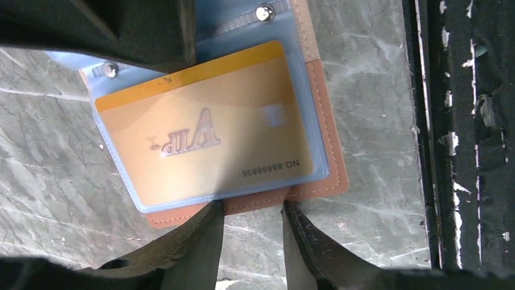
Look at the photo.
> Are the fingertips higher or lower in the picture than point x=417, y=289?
higher
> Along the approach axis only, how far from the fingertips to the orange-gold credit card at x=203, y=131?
0.6 inches
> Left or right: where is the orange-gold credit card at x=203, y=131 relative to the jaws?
left
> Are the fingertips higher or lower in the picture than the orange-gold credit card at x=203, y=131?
lower
